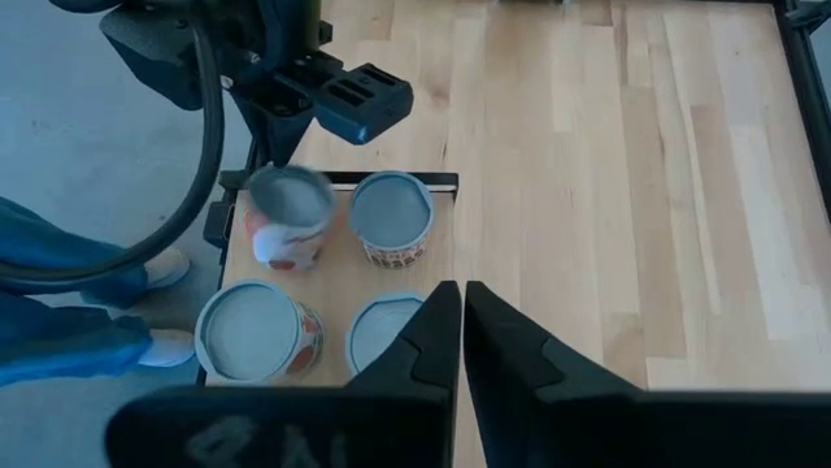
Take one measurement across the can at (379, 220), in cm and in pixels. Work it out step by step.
Real span ≈ 6.3 cm
Edges: (349, 220), (433, 220)
Span in pixels = 433 − 349 = 84 px
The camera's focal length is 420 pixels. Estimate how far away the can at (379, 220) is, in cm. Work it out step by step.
Depth = focal length × real span ÷ span in pixels = 420 × 6.3 ÷ 84 = 31.5 cm
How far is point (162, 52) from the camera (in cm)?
19.2
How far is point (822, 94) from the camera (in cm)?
56.5
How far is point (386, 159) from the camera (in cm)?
56.0
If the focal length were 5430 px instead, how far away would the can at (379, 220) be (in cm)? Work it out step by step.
Depth = focal length × real span ÷ span in pixels = 5430 × 6.3 ÷ 84 = 407.2 cm
